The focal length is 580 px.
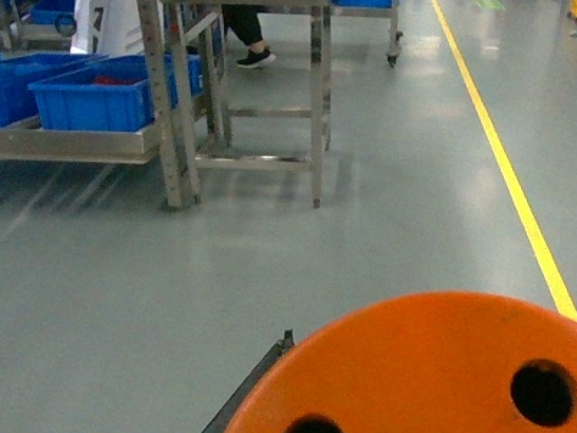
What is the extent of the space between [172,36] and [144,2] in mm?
155

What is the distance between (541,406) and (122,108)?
6.680 ft

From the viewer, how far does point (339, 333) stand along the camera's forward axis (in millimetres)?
81

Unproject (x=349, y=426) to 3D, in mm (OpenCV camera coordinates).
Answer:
(8, 28, 75)

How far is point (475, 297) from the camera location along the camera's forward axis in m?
0.080

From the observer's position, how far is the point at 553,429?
0.232ft

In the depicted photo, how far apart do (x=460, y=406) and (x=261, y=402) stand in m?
0.027

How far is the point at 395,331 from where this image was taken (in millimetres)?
80

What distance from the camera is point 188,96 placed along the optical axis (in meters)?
2.135

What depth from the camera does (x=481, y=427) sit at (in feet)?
0.238

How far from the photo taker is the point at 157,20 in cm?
190.8

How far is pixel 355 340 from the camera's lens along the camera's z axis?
0.264 ft

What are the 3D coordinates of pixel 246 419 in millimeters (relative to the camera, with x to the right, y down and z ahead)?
(-6, 27, 77)

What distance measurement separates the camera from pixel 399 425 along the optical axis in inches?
2.93

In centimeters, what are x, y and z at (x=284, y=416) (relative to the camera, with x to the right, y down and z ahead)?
(0.0, 2.7, 7.7)

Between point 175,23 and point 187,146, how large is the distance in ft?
1.499

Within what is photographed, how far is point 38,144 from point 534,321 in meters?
2.175
